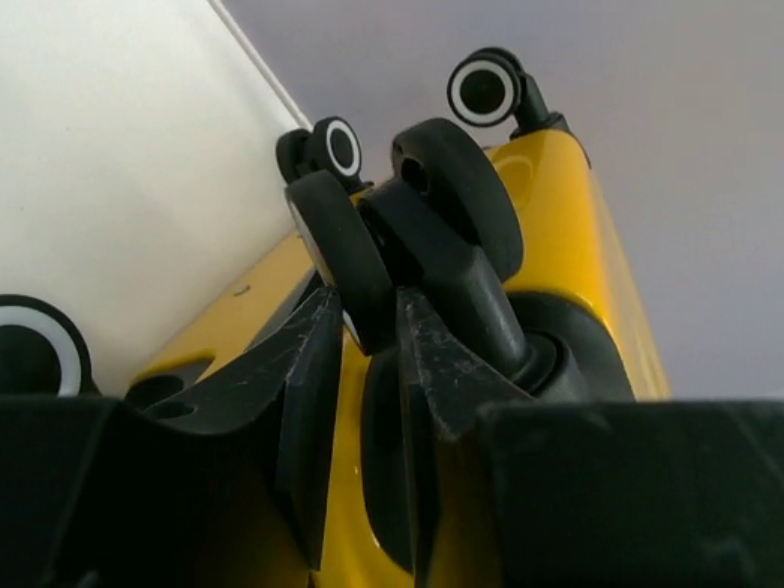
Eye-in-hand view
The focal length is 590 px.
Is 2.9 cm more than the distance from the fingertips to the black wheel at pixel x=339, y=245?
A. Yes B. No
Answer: A
